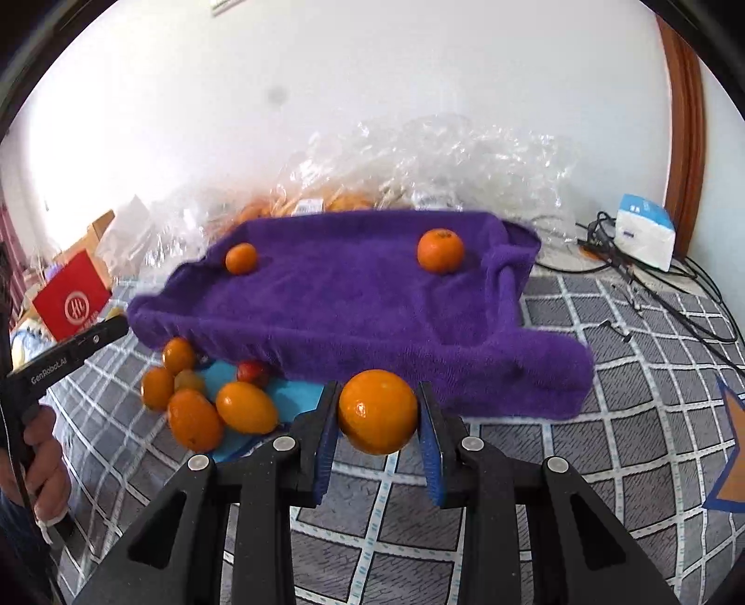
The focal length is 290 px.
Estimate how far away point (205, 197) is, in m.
0.394
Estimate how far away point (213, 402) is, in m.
0.178
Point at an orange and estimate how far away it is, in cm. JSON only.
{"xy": [378, 412], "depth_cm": 9.4}
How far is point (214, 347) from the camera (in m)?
0.197
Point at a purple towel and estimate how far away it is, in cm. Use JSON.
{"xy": [337, 299], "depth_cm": 24.5}
